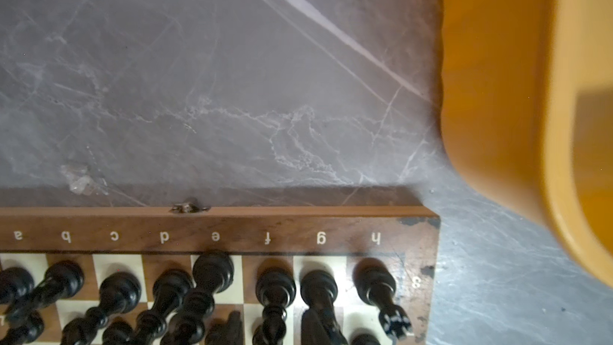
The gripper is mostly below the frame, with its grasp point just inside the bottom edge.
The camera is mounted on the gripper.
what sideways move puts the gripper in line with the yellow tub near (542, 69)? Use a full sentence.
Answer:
Taken left-right from the claw, the yellow tub near (542, 69) is located 6.2 cm right.
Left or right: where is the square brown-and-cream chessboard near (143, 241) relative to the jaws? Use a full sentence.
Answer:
From the hand's current position, the square brown-and-cream chessboard near (143, 241) is to the left.
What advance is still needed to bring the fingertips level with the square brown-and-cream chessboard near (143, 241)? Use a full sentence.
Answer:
The forward offset of the square brown-and-cream chessboard near (143, 241) from the gripper's fingertips along the gripper's axis is 3.9 cm.
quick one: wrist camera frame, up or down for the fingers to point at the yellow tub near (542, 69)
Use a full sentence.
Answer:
For the jaws to point directly at the yellow tub near (542, 69), the camera frame direction is up.
